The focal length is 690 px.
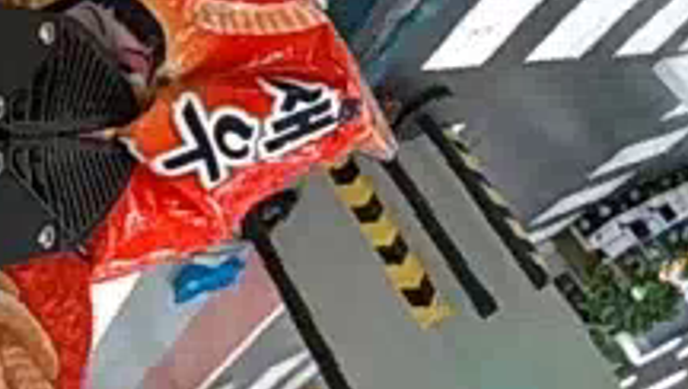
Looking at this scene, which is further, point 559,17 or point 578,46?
point 578,46

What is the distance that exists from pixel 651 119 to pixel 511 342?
13.347ft

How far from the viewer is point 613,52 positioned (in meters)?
3.729

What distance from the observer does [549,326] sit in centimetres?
295.7

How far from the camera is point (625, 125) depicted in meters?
5.618

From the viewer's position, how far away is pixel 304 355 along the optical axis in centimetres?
712.8

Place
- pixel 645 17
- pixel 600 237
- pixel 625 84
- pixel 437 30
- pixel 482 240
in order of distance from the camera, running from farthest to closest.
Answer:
1. pixel 600 237
2. pixel 625 84
3. pixel 645 17
4. pixel 482 240
5. pixel 437 30

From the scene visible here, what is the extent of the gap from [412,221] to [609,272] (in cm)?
778.5

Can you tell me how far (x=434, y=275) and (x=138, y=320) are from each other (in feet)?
5.246

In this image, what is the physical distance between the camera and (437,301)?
263.1 centimetres

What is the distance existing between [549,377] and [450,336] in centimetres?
47.4

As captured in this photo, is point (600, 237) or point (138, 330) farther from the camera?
point (600, 237)

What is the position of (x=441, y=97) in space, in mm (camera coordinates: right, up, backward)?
(422, 425, -2976)

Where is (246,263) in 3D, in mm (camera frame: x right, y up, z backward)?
(-504, -350, -3650)

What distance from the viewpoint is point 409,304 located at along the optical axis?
2.650 meters

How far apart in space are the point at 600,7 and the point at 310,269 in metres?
1.745

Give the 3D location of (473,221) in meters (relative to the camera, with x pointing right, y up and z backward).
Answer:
(0.579, -0.116, -3.124)

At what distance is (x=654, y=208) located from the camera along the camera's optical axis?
31.353 ft

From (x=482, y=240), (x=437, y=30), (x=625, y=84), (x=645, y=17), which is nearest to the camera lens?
(x=437, y=30)

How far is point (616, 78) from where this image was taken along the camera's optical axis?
13.721 ft

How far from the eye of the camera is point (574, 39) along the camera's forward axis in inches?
127.62

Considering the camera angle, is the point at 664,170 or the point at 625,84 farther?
the point at 664,170

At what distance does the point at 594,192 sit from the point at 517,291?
556.1 centimetres
